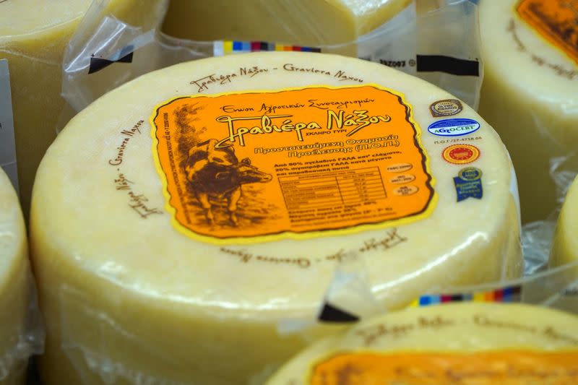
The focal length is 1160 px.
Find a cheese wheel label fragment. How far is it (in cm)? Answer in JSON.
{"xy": [290, 162], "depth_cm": 67.9}
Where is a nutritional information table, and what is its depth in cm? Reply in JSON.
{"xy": [332, 188], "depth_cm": 65.8}
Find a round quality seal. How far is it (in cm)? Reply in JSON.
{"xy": [461, 154], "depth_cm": 68.8}
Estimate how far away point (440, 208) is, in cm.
64.7
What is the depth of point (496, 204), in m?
0.648
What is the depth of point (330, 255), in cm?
61.7
